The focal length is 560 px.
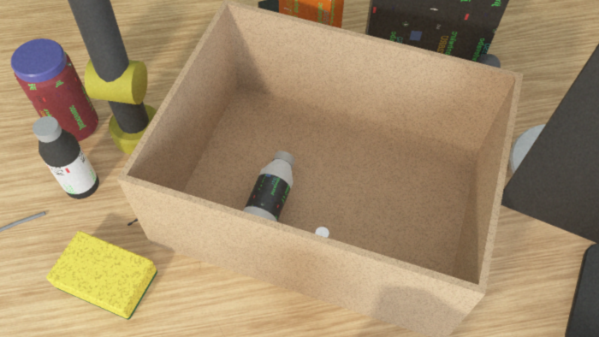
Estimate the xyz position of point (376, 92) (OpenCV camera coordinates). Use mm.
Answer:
(110, -108, 795)

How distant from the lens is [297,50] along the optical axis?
30.64 inches

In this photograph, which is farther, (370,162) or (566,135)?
(370,162)

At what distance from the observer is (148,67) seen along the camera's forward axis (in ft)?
3.00

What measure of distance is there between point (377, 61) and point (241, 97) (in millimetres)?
240

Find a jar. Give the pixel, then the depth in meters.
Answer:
[54,86], 0.727 meters

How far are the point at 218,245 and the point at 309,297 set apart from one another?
0.14 m

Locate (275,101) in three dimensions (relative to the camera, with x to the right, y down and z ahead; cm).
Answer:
(-3.8, -10.6, 87.6)

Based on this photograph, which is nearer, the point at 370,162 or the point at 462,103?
the point at 462,103

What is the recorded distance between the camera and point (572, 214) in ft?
1.93

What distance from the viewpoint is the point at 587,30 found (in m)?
0.97

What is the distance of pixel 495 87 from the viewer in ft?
2.34

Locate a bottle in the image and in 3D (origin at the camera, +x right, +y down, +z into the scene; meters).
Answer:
[271,187], at (-0.037, 0.026, 0.737)

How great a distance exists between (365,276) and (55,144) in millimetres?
411

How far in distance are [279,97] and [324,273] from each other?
34.6 cm

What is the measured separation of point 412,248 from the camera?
744 millimetres

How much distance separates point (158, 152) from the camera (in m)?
0.67

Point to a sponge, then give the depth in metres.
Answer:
[103,274], 0.684 metres

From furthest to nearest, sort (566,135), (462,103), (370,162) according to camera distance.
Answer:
(370,162) > (462,103) > (566,135)

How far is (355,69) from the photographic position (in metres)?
0.77
